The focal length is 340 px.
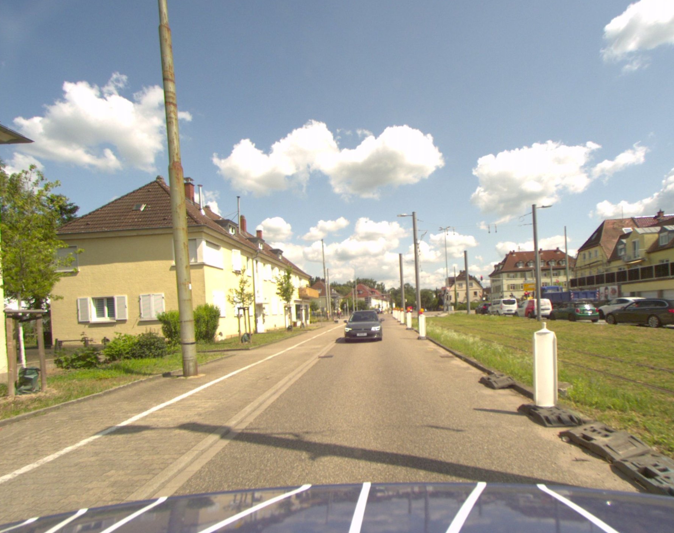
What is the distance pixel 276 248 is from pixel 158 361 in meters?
26.5

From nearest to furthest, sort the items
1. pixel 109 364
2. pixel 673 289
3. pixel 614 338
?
pixel 109 364
pixel 614 338
pixel 673 289

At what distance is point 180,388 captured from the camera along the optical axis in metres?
7.79

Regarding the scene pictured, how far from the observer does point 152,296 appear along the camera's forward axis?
19.5 metres

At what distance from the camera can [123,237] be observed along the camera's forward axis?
20.1 metres

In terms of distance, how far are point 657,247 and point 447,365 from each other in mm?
40277

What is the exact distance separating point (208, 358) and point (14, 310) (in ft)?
19.8

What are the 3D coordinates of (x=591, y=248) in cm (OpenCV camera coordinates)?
(3719, -255, 4711)

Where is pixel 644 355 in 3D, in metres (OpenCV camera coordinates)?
(9.16, 2.59, 9.05)

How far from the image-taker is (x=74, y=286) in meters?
20.2

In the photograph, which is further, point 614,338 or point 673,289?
point 673,289

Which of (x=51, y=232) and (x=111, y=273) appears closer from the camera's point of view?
(x=51, y=232)

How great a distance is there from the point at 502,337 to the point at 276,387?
1289 cm

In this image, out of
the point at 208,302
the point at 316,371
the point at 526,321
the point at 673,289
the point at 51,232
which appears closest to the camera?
the point at 316,371

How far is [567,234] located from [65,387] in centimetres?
5127

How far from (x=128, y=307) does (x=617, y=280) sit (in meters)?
43.3

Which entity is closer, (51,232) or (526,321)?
(51,232)

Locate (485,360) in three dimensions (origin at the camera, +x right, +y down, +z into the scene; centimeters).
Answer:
(393, 245, 836)

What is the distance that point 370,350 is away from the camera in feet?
42.5

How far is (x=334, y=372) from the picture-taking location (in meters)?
8.91

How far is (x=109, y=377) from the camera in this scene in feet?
31.0

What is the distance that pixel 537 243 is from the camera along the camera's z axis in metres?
24.1

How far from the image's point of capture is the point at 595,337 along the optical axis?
14.0m
